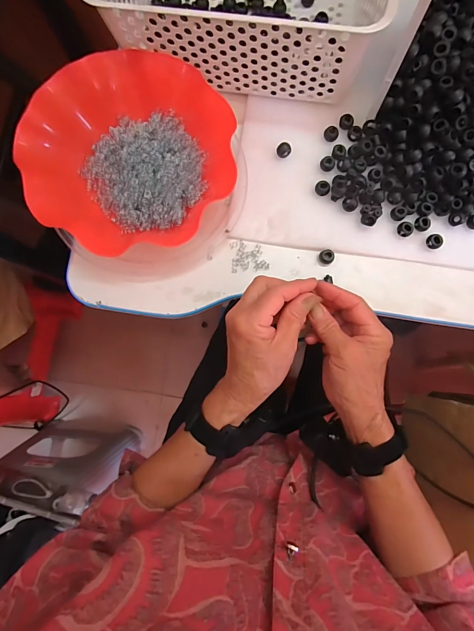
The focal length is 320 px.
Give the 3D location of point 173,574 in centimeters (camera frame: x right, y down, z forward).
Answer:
(-4.3, 17.9, 23.2)

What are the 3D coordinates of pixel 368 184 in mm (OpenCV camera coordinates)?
(160, -159, 378)

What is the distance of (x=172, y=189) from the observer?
366 mm

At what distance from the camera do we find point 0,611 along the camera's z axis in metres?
0.25

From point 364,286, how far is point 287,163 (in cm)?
17.9

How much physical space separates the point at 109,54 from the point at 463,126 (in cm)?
39.4

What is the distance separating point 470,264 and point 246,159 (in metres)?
0.30

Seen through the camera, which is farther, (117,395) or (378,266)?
(117,395)

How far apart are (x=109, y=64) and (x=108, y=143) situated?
79 mm

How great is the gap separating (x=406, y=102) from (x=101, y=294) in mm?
411

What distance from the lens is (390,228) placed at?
0.38 metres

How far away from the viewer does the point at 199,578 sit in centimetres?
22.9

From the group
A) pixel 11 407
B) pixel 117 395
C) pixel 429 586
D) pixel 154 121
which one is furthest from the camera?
pixel 117 395

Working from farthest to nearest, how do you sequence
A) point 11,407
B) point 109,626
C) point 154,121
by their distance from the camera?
1. point 11,407
2. point 154,121
3. point 109,626

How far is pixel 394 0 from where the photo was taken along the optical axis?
0.28 meters

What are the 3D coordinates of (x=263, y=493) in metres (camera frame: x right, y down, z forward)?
(0.030, 0.191, 0.354)

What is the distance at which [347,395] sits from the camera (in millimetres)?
304

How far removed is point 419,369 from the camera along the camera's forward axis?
92.2 centimetres

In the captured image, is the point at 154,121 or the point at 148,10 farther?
the point at 154,121

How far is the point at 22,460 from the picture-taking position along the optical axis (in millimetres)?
770

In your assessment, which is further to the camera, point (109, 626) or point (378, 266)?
point (378, 266)

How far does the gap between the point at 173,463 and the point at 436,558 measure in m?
0.26

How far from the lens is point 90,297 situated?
0.39m
